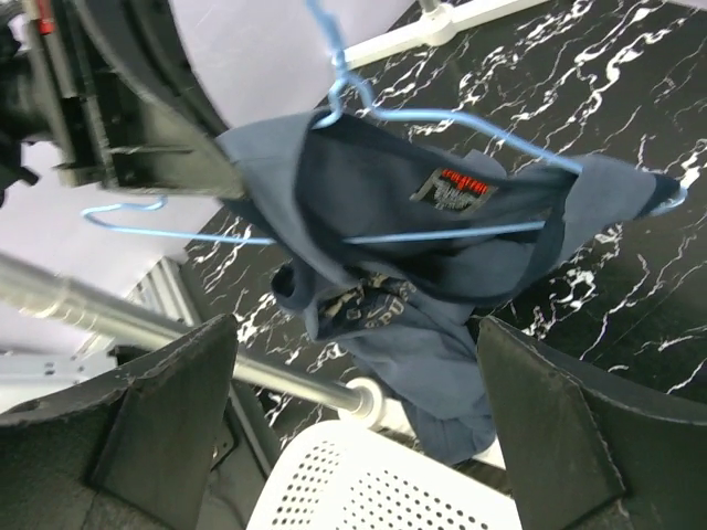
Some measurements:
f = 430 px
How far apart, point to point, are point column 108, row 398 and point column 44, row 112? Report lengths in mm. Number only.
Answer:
243
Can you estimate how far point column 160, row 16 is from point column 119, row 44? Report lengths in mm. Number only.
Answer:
37
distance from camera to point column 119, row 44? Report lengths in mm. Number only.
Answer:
206
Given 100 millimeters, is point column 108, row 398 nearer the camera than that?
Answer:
Yes
